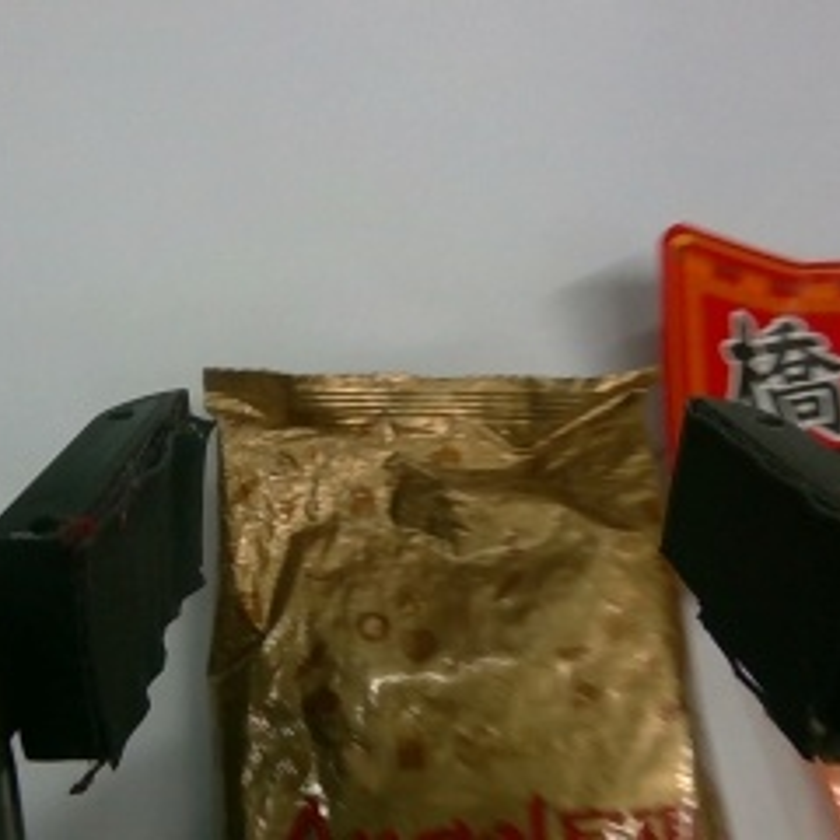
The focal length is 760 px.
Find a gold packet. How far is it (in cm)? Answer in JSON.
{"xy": [446, 614], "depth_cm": 13.2}
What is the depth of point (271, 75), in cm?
23.4
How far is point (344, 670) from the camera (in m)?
0.128
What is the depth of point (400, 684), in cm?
12.6
